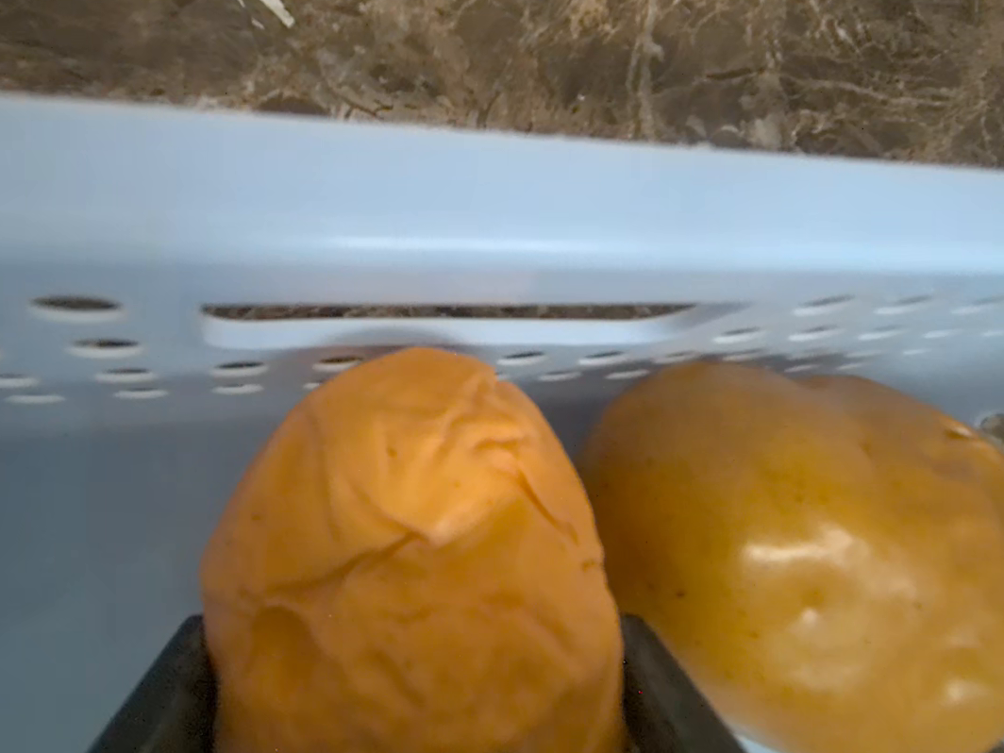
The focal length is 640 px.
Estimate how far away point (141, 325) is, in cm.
6.8
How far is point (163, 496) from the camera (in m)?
0.115
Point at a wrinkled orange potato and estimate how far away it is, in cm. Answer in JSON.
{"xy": [409, 602], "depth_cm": 6.8}
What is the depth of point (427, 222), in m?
0.057
